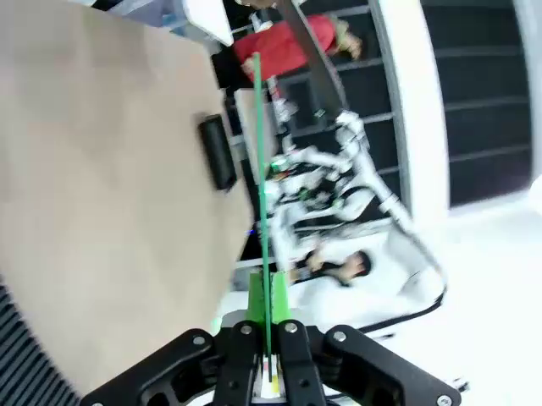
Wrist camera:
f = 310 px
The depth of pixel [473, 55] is 368.7 centimeters.
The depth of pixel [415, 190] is 449.0 centimeters.
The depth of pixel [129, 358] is 30.7 centimeters.
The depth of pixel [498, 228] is 395.0 centimeters.
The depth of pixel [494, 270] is 326.9 centimeters.
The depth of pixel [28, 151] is 22.0 centimeters.
